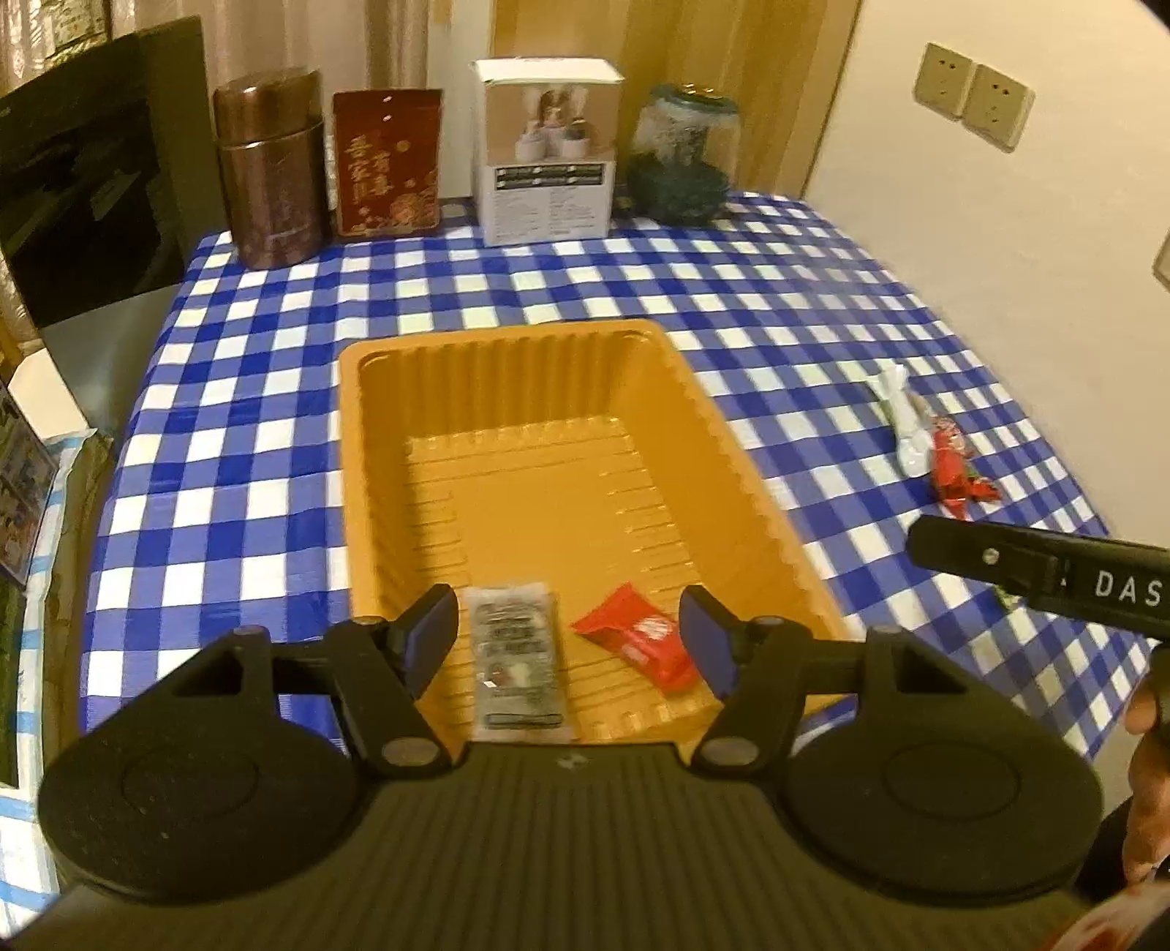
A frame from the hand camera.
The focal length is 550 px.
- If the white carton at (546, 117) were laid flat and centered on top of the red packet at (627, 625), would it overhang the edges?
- Yes.
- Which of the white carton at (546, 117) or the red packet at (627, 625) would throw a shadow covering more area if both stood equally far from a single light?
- The white carton.
